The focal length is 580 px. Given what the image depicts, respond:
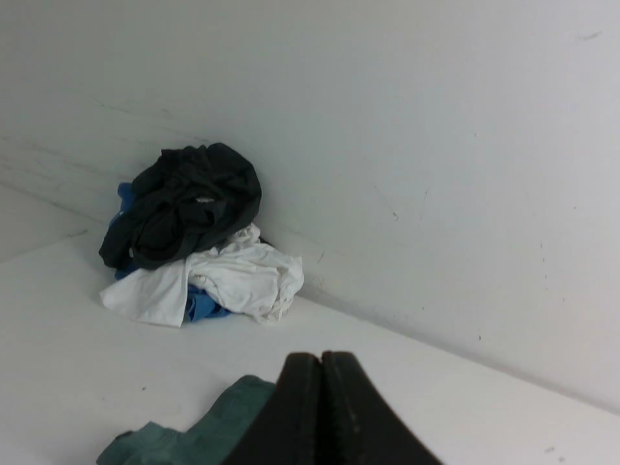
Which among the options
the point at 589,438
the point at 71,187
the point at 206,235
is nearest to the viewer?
the point at 589,438

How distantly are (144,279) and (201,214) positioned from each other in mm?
132

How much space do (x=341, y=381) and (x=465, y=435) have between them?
25.34 inches

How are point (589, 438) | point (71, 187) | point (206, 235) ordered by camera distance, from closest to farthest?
point (589, 438), point (206, 235), point (71, 187)

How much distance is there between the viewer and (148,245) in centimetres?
88.6

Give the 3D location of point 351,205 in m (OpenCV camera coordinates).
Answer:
(0.061, -0.039, 0.859)

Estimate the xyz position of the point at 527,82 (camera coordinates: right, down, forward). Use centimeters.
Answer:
(25.2, -17.4, 68.7)

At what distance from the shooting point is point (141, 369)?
2.412 feet

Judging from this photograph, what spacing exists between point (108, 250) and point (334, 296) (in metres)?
0.378

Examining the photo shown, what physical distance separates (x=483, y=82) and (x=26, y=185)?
95.8cm

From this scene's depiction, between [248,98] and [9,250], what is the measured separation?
0.505m

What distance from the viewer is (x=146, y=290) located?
870 mm

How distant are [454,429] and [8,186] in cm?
105.5

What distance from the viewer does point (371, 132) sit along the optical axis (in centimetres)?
80.3

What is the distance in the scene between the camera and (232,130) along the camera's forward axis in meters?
0.919

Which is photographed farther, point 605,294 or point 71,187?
point 71,187

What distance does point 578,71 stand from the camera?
660 mm

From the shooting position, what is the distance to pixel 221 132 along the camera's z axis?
3.055 ft

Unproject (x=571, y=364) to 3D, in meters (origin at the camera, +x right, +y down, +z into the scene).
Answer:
(0.342, 0.173, 0.773)

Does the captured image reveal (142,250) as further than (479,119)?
Yes

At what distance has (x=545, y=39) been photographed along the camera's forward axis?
0.665 m

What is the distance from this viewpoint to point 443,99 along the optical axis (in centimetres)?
74.0

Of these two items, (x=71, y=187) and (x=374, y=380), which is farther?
(x=71, y=187)
